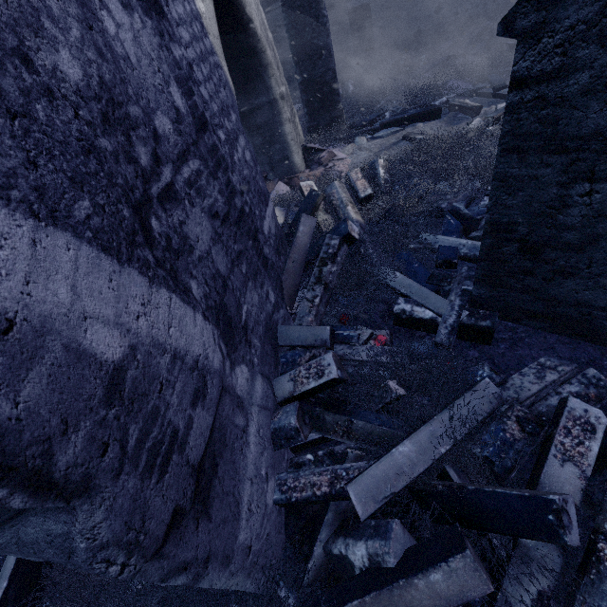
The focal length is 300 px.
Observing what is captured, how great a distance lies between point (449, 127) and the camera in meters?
6.04

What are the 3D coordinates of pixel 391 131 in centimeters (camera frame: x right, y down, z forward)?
(191, -375, 661)

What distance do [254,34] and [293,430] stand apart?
5507 millimetres

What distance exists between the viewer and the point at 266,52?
190 inches

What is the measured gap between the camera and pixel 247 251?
266 centimetres

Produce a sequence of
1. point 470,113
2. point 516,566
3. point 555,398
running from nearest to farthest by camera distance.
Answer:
point 516,566 → point 555,398 → point 470,113

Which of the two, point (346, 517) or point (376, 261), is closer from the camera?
point (346, 517)

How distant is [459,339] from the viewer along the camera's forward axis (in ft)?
9.11

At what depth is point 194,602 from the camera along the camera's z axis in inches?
68.8

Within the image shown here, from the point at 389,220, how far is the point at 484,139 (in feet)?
7.88

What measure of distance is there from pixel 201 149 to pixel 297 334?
1.70 meters

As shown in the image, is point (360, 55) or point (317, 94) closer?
point (317, 94)

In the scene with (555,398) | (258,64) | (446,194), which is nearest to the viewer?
(555,398)

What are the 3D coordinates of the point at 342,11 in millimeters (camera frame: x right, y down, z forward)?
(1174, -8701, 9055)

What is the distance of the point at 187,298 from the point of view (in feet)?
5.03

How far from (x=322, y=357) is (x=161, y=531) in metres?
1.51

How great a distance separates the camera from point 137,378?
3.57ft

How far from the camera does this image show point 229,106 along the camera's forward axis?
8.99 ft

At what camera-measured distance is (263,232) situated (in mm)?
3096

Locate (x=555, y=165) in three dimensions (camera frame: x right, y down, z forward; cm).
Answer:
(149, -82, 180)

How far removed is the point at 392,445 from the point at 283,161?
5.63 m

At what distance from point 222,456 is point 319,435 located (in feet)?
3.15

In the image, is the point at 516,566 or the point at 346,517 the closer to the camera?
the point at 516,566
